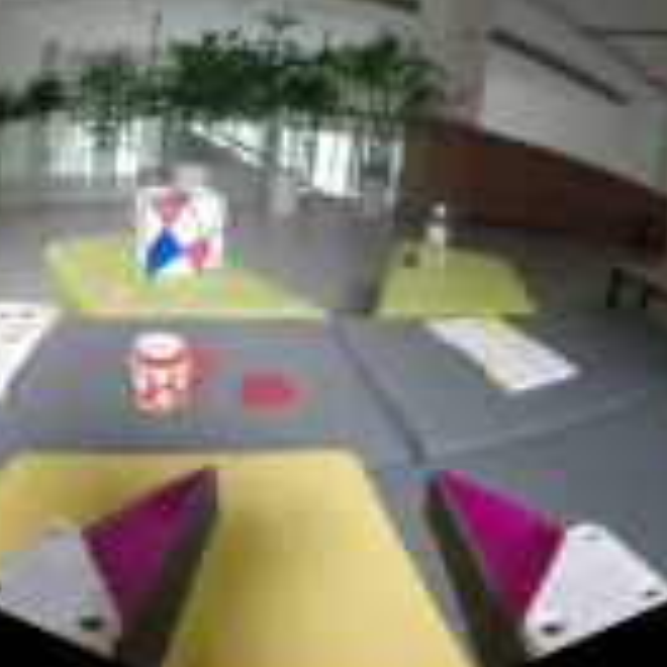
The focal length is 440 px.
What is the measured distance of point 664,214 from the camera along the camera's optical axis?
6.400m

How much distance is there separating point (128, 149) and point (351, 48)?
354.6cm

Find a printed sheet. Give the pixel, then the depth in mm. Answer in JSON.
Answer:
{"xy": [502, 351], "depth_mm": 935}

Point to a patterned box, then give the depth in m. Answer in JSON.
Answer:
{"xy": [184, 229], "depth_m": 1.060}

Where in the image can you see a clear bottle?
[437, 245]

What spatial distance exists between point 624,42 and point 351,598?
6680mm

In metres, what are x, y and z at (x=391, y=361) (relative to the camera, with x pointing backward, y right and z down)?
(-0.858, 0.113, 0.055)

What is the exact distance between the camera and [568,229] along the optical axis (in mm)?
5671

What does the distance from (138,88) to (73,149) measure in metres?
1.713

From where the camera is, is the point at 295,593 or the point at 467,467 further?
the point at 467,467

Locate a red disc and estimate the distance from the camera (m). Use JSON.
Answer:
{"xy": [265, 391], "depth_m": 0.706}

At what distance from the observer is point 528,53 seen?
5.700 meters

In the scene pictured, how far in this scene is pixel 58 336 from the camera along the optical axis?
752 mm

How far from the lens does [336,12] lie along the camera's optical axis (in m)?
5.621

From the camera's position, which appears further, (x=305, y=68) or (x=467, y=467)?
(x=305, y=68)

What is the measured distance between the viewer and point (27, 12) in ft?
13.996

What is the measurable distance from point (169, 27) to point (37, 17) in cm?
264.0

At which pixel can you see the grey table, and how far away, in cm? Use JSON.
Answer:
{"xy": [315, 391], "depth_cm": 72.8}

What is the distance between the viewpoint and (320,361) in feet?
2.699

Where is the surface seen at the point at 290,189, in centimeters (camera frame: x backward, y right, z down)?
(-403.3, -40.6, -136.3)

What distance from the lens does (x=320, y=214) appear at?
426.5cm
